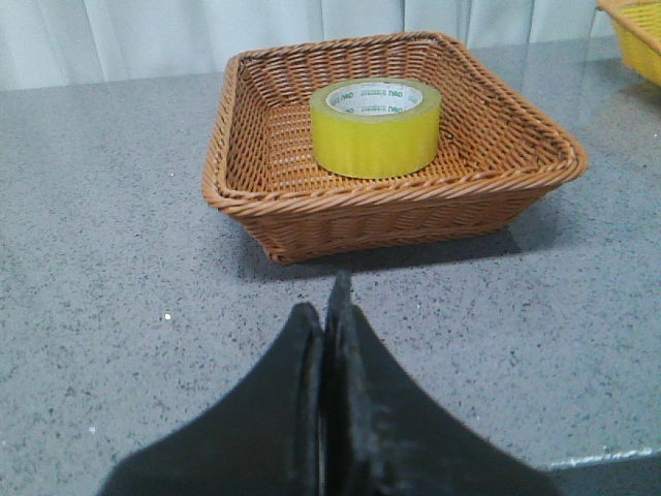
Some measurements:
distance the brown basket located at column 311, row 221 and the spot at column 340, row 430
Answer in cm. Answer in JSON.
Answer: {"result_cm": 23.1}
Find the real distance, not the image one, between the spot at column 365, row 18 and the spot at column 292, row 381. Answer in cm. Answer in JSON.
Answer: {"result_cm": 71.3}
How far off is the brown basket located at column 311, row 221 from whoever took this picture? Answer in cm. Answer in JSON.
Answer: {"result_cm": 30.8}
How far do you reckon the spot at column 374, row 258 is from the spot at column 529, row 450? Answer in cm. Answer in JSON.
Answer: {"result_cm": 15.6}
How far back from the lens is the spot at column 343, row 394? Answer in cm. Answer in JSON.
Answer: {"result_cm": 8.3}
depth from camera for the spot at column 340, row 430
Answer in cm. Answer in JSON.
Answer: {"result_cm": 7.9}
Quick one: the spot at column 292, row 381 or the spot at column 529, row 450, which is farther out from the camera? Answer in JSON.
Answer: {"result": "spot at column 529, row 450"}
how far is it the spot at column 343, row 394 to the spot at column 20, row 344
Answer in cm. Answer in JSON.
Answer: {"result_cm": 29.5}
